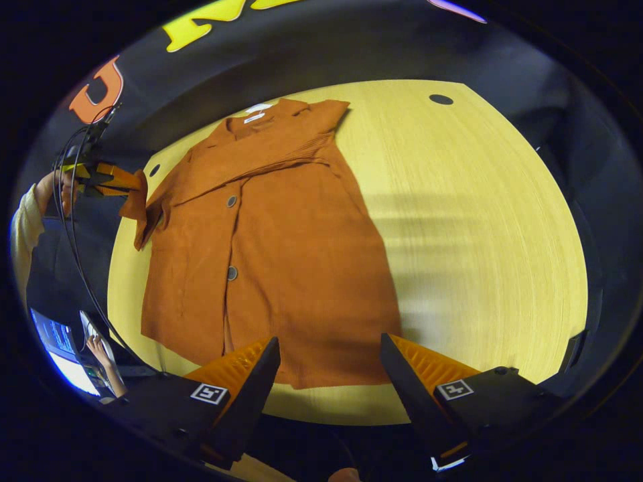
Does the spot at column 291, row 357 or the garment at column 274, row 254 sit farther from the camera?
the garment at column 274, row 254
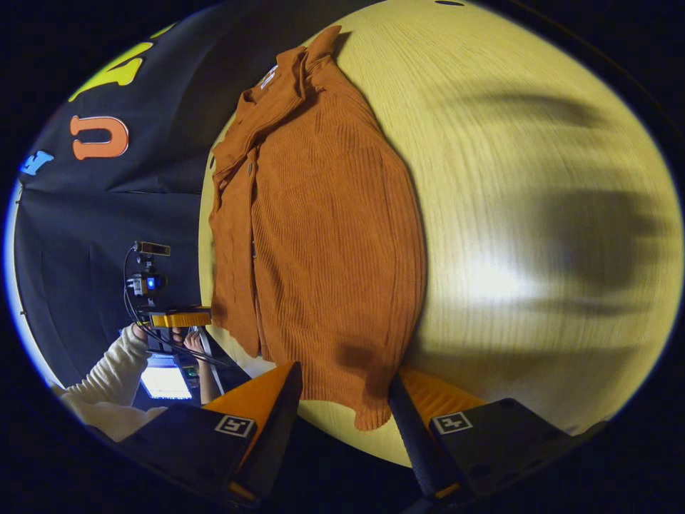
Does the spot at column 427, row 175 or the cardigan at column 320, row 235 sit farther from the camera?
the cardigan at column 320, row 235
